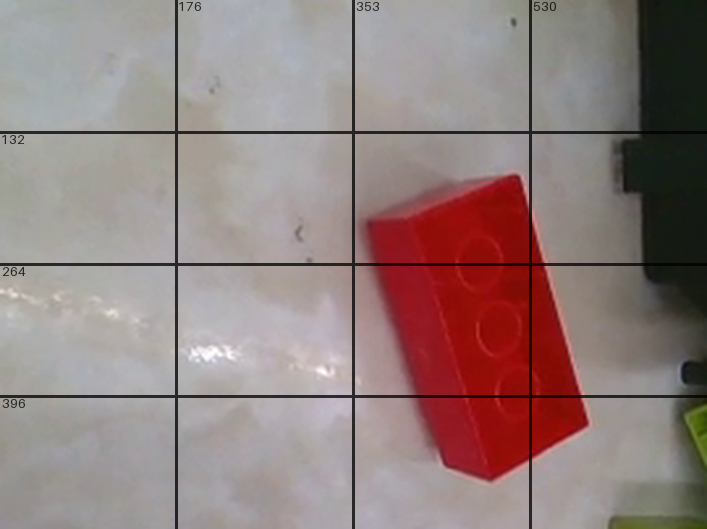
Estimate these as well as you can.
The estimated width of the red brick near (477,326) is 1.5 inches.
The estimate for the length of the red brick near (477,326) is 2.6 inches.
